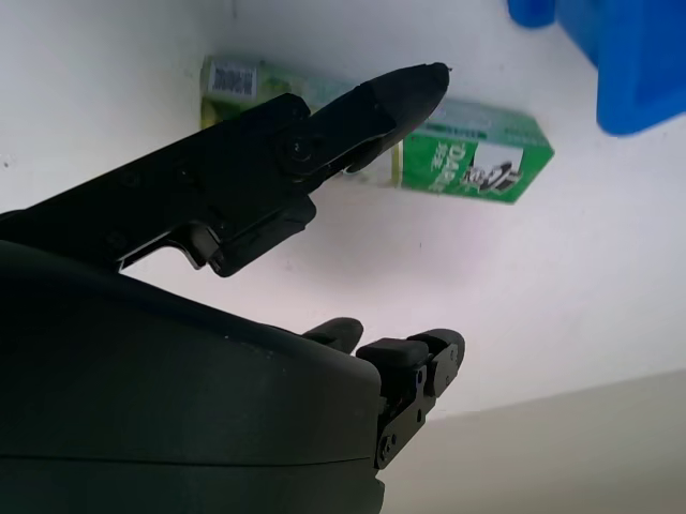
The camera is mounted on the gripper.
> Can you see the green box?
yes
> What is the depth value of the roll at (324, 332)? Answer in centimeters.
not in this picture
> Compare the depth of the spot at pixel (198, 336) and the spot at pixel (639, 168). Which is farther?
the spot at pixel (639, 168)
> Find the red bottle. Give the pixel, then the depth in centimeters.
red bottle not found
